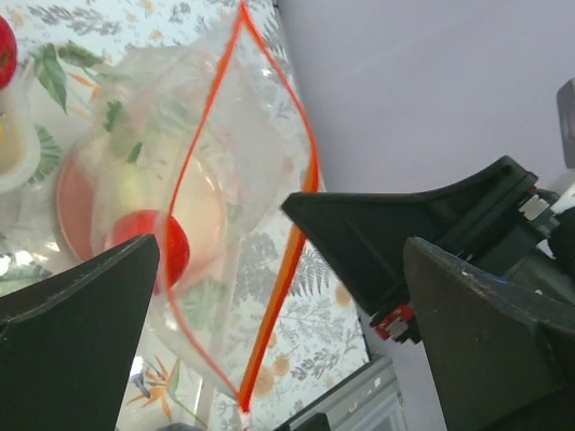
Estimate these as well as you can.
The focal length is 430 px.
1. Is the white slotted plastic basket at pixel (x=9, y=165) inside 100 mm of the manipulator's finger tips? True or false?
False.
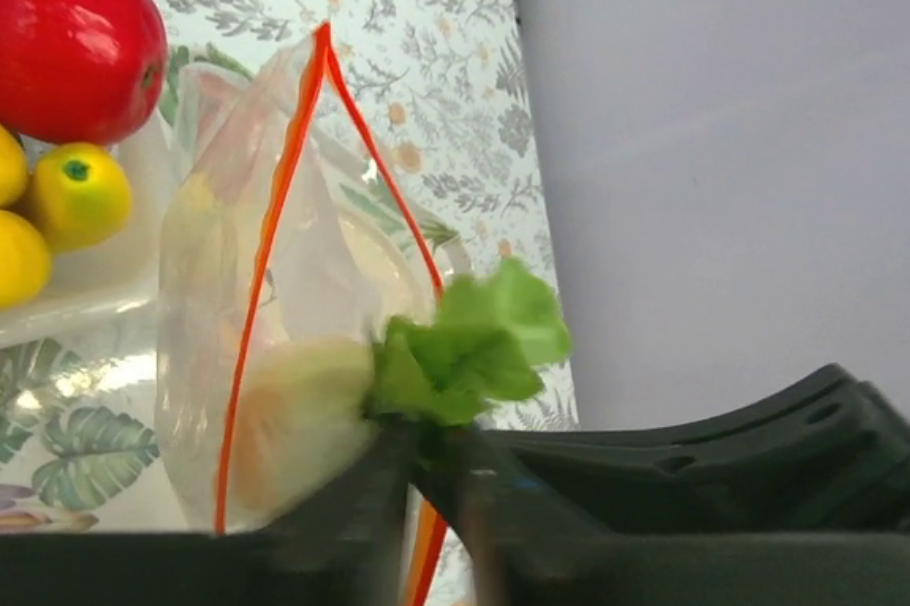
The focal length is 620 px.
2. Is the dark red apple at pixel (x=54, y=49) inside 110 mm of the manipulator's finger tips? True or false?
False.
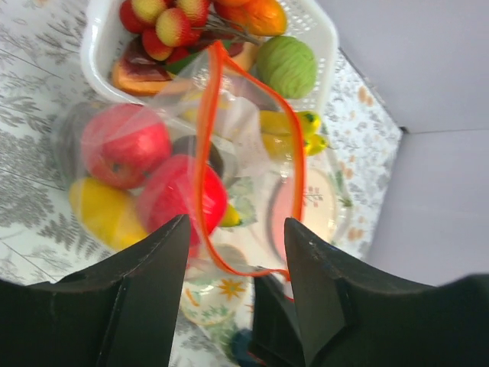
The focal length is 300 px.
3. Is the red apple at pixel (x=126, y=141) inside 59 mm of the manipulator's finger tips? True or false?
False.
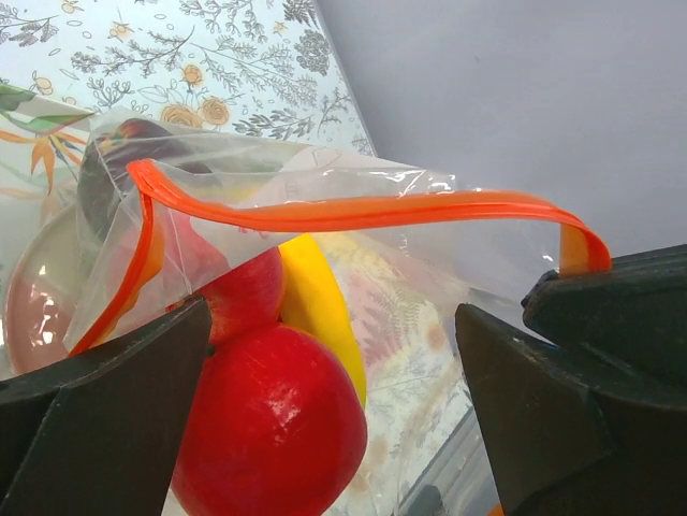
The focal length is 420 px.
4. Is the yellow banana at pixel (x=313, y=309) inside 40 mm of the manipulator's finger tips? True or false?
False.
